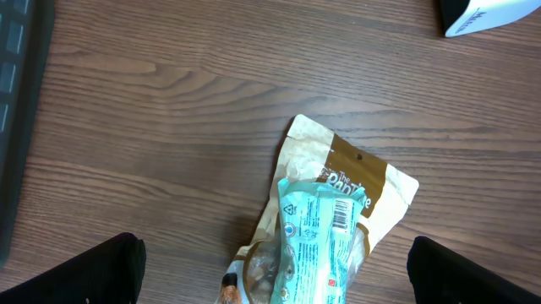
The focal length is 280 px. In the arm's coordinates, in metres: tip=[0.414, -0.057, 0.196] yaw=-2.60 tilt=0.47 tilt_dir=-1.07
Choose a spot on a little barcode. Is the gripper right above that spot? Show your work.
Little barcode: at (339, 214)
Where the gripper would land: (267, 186)
Error right in the image ~ 0.064 m
Error up in the image ~ -0.018 m
Image right, in the arm's axes = (cos(yaw), sin(yaw)) = (cos(-2.60), sin(-2.60)) = (-0.857, -0.516)
Image up, in the arm's axes = (-sin(yaw), cos(yaw)) = (0.516, -0.857)
Move = error right * image right + error up * image up = 0.064 * (-0.857, -0.516) + (-0.018) * (0.516, -0.857) = (-0.064, -0.018) m
Target = tip + move = (0.414, -0.057) + (-0.064, -0.018) = (0.350, -0.075) m
Length of the move = sqrt((-0.064)**2 + (-0.018)**2) = 0.066 m
Lined up (within 0.02 m)? 0.066 >= 0.02, so no
